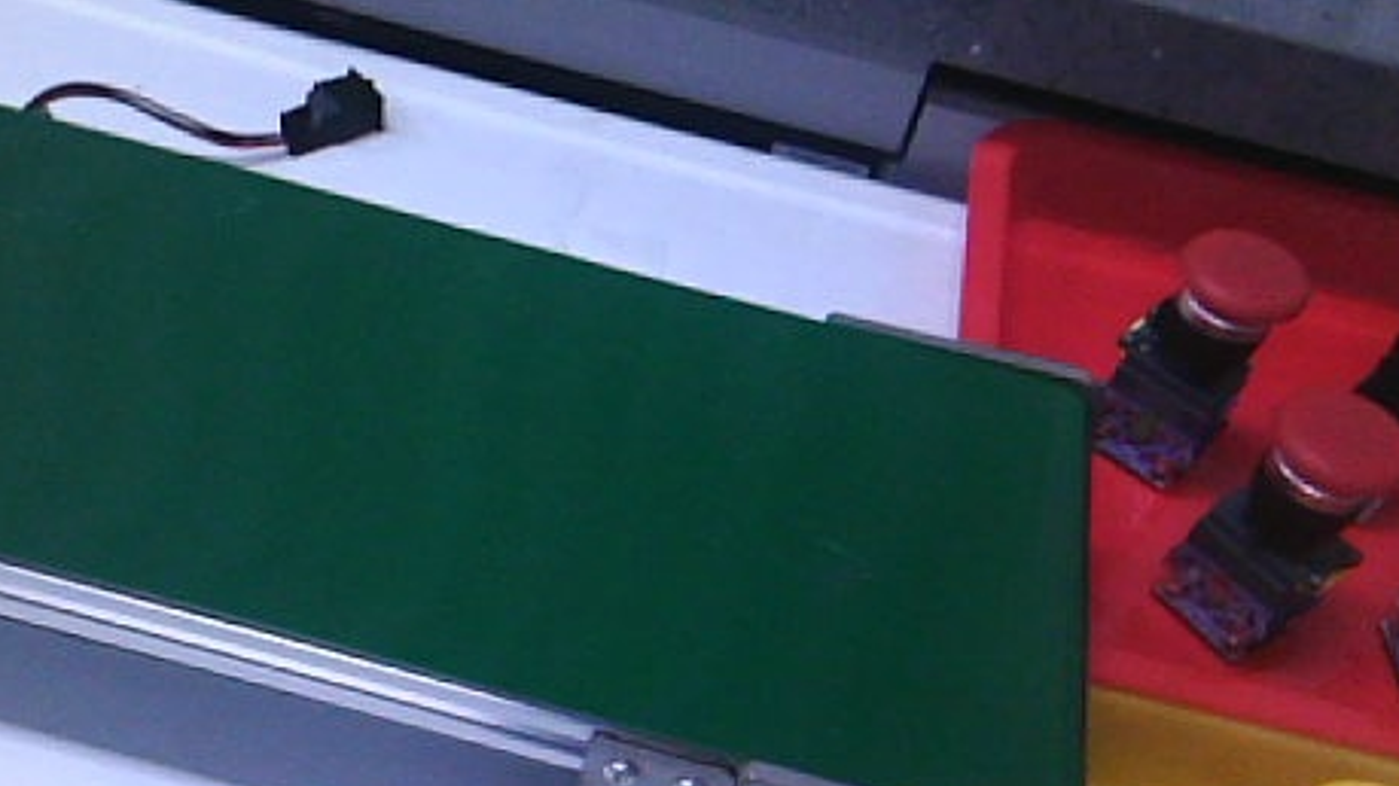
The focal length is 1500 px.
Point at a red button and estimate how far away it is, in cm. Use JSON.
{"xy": [1242, 278], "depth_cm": 44.1}
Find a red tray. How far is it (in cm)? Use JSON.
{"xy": [1080, 211], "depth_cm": 56.3}
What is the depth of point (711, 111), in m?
0.59
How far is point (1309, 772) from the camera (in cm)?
40.4
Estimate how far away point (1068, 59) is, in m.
0.52
